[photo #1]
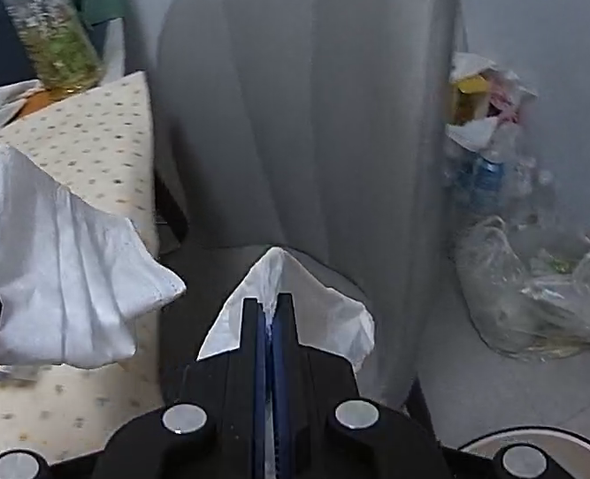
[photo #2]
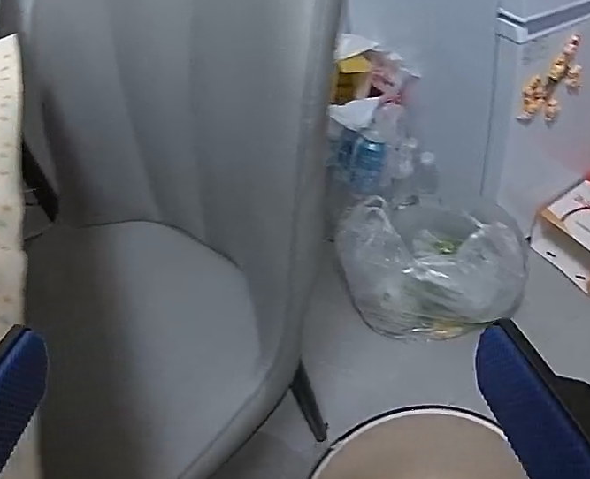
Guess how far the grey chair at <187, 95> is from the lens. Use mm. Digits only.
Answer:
599
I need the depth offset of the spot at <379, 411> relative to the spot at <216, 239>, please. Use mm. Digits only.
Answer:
277
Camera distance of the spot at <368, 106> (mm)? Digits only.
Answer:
1039
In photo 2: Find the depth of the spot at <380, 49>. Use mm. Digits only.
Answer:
1148
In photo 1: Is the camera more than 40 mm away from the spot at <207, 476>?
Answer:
Yes.
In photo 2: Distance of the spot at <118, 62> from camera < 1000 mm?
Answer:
Yes.
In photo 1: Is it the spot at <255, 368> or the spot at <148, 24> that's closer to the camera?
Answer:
spot at <255, 368>
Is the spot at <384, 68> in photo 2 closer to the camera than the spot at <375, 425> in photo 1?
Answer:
No.
